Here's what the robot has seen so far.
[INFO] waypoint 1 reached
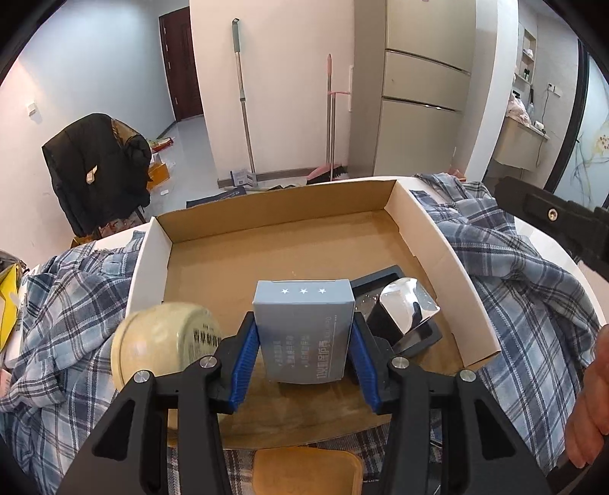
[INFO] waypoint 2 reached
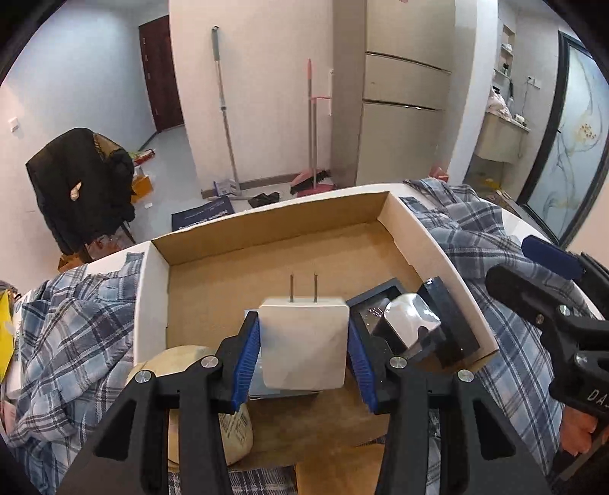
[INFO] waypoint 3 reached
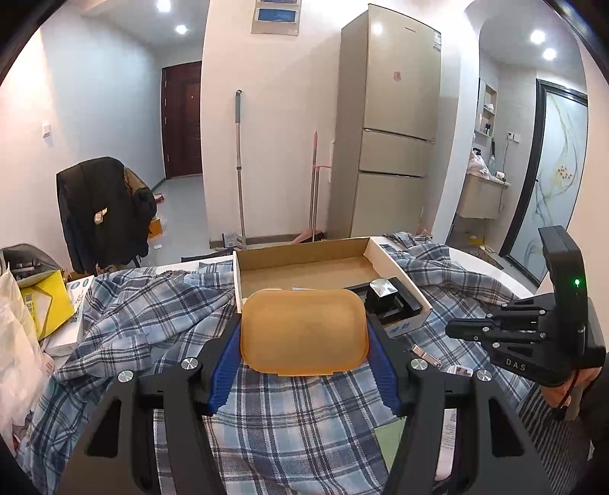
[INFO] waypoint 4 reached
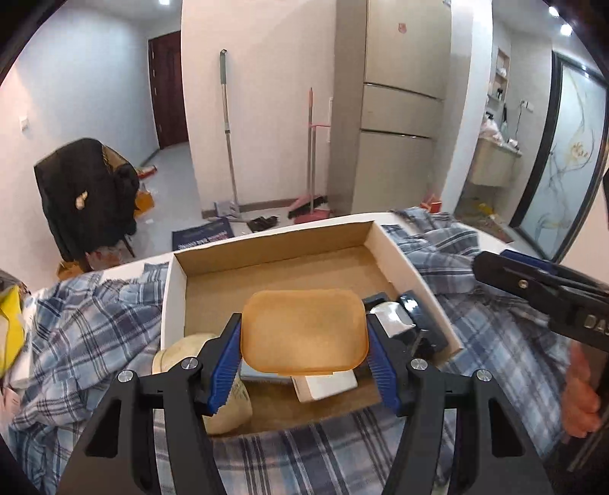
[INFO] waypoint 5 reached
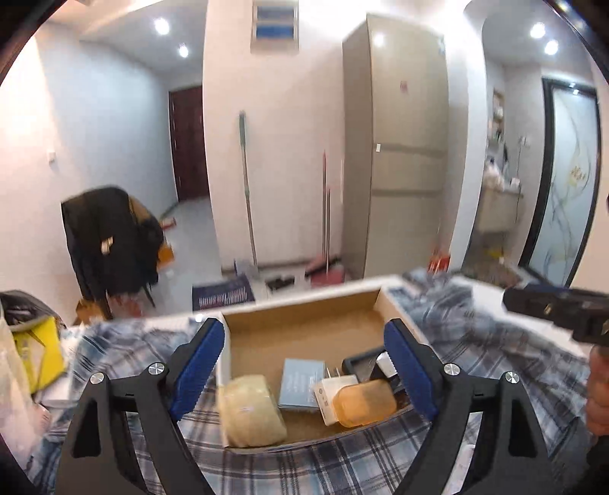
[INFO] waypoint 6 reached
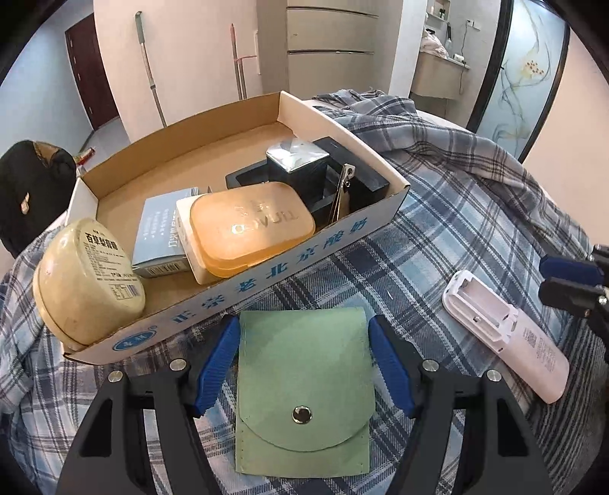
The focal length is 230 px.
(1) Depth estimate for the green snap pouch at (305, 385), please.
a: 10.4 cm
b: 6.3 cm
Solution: a
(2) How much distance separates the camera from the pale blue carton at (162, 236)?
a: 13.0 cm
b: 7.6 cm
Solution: a
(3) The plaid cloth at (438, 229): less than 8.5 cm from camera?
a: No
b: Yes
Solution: a
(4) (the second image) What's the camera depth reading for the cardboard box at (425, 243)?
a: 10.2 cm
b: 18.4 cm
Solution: b
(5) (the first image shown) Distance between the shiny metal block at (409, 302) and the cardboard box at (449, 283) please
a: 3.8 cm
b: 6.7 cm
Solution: b
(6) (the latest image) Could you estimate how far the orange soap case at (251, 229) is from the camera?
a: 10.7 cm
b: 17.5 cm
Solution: a
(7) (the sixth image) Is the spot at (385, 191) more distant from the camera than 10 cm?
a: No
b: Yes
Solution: b
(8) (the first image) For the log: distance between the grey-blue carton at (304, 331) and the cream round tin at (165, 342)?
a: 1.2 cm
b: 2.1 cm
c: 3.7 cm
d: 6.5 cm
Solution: d
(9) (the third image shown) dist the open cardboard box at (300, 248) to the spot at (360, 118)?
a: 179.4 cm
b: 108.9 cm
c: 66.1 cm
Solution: b
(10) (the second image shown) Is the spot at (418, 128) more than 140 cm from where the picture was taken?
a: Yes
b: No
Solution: b
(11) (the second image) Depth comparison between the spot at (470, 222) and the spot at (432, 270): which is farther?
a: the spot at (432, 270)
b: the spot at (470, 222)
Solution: b
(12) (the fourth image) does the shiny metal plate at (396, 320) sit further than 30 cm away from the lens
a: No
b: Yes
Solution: a
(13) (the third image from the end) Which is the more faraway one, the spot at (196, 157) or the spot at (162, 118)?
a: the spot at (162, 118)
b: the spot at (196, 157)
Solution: a
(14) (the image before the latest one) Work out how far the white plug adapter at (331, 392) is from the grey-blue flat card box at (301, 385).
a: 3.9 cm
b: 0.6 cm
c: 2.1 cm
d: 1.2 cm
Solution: a
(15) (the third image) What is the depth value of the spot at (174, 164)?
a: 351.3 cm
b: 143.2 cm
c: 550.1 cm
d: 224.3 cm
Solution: a
